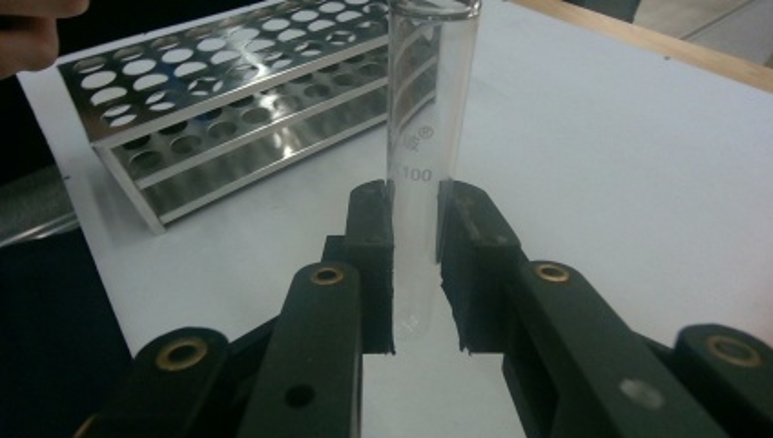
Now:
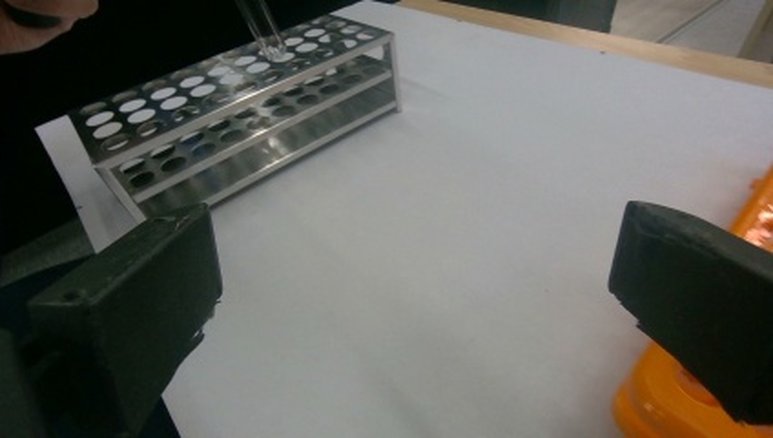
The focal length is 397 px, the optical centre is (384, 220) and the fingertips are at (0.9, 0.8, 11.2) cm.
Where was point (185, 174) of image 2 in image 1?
[198, 159]
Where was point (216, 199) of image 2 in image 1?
[231, 188]
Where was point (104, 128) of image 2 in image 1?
[104, 93]
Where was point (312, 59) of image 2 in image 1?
[357, 32]
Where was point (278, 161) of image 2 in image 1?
[303, 150]
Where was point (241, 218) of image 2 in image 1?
[259, 211]
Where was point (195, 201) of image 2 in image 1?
[207, 187]
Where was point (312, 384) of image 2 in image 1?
out of view
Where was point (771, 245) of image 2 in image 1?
out of view
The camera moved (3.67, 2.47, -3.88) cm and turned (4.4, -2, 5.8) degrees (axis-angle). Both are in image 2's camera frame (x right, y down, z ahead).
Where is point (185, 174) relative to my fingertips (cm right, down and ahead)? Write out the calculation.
In image 1: (198, 159)
Lens distortion: small
With the camera's turn undone = (198, 159) rotated by (-4.4, 2, -5.8) degrees = (212, 208)
Disparity in y = 208 − 174 = 34 px
Pixels from centre = 208 − 220 = -12 px
Depth = (focal length × move down − pixels from centre × move ahead) / disparity = (397 × 2.47 − (-12) × (-3.88)) / 34 = (980.59 − 46.56) / 34 = 934.03 / 34 = 27.5 cm
Right of the camera = (x − centre x) × depth / focal length = (185 − 384) × 27.5 / 397 = -13.8 cm
Down from the camera = (y − centre y) × depth / focal length = (174 − 220) × 27.5 / 397 = -3.2 cm
Offset = (right, down, depth) − fingertips = (-13.8, -3.2, 27.5) − (0.9, 0.8, 11.2) = (-14.7, -4.0, 16.3) cm
Between the fingers? no
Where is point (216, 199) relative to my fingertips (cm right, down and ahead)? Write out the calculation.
In image 1: (231, 188)
Lens distortion: small
With the camera's turn undone = (231, 188) rotated by (-4.4, 2, -5.8) degrees = (246, 233)
Disparity in y = 233 − 199 = 34 px
Pixels from centre = 233 − 220 = 13 px
Depth = (focal length × move down − pixels from centre × move ahead) / disparity = (397 × 2.47 − 13 × (-3.88)) / 34 = (980.59 − (-50.44)) / 34 = 1031.03 / 34 = 30.3 cm
Right of the camera ≈ -13.0 cm
Down from the camera ≈ -1.6 cm
Offset = (right, down, depth) − fingertips = (-13.0, -1.6, 30.3) − (0.9, 0.8, 11.2) = (-13.9, -2.4, 19.1) cm
Between the fingers? no
